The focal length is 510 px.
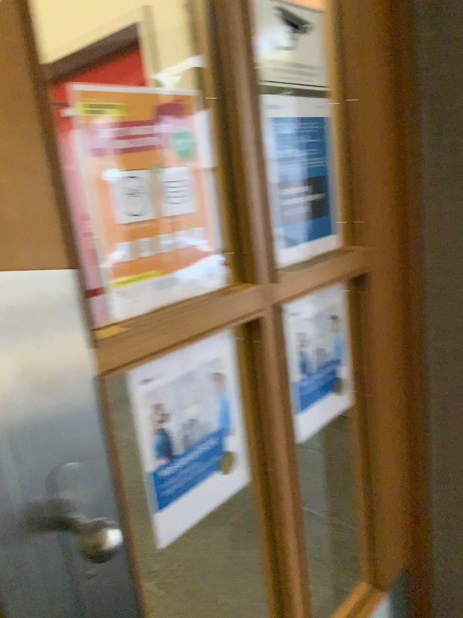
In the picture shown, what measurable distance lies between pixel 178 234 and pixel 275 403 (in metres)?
0.36

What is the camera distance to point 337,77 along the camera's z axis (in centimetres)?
104

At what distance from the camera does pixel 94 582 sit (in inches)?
26.2

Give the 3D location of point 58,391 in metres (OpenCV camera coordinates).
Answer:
(-0.21, 0.11, 0.62)

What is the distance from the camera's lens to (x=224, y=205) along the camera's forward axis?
0.90 m

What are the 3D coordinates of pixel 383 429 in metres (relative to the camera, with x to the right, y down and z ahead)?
(0.37, 0.31, 1.25)

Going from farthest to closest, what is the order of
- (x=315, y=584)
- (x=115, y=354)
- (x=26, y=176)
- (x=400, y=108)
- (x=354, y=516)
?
(x=315, y=584)
(x=354, y=516)
(x=400, y=108)
(x=115, y=354)
(x=26, y=176)

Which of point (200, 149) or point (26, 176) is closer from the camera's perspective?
point (26, 176)

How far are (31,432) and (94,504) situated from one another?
123 mm

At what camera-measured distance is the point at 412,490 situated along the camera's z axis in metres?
1.38

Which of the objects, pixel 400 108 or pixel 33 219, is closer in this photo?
pixel 33 219

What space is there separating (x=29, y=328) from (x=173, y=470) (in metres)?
0.32

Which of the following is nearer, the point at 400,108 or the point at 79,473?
the point at 79,473

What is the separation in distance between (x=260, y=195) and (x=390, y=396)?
0.67 m

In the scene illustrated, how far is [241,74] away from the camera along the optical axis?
2.76 ft

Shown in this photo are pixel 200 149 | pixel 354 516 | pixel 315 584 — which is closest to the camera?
pixel 200 149

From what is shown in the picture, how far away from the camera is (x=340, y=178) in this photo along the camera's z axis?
106 centimetres

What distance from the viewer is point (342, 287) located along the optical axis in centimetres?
108

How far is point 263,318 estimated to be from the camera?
2.95 ft

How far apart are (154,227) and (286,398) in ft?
1.36

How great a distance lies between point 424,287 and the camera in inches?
49.9

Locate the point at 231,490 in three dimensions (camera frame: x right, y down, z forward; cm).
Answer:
(0, 33, 91)

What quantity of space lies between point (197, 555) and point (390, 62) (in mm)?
1813
